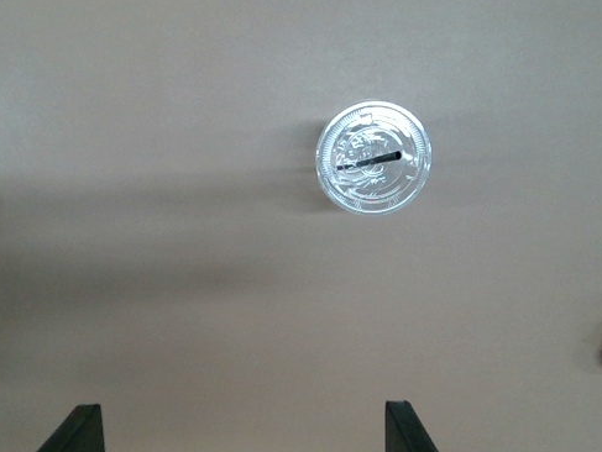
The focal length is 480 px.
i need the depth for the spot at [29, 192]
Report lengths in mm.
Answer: 550 millimeters
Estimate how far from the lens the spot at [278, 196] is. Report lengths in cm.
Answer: 55.6 centimeters
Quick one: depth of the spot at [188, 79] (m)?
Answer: 0.530 meters
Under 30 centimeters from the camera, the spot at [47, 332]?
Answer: no
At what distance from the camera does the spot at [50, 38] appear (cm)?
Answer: 51.9 centimeters
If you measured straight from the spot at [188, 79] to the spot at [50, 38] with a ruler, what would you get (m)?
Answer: 0.160 meters
